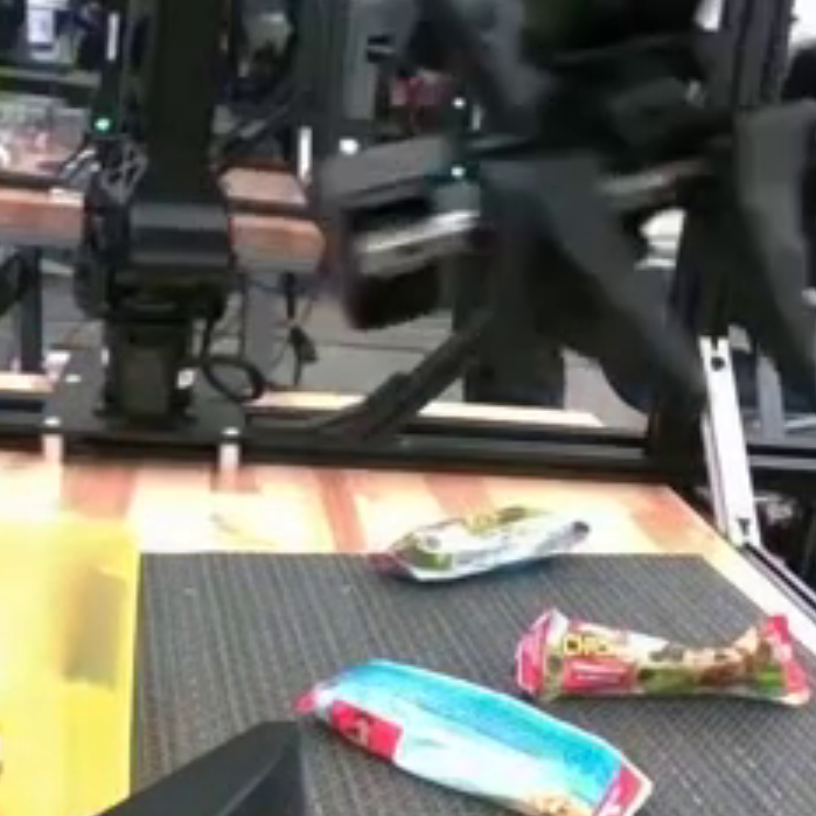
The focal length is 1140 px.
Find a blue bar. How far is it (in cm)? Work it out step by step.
Location: (474, 744)
Edge pixels: (315, 684), (642, 801)
Span in pixels = √((642 - 315)² + (801 - 684)²) = 347 px
True span ≈ 13.5 cm
Distance = focal length × true span / span in pixels = 1140 × 13.5 / 347 = 44.4 cm
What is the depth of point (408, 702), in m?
0.439
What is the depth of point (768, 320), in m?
0.315
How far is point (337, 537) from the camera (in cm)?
64.2
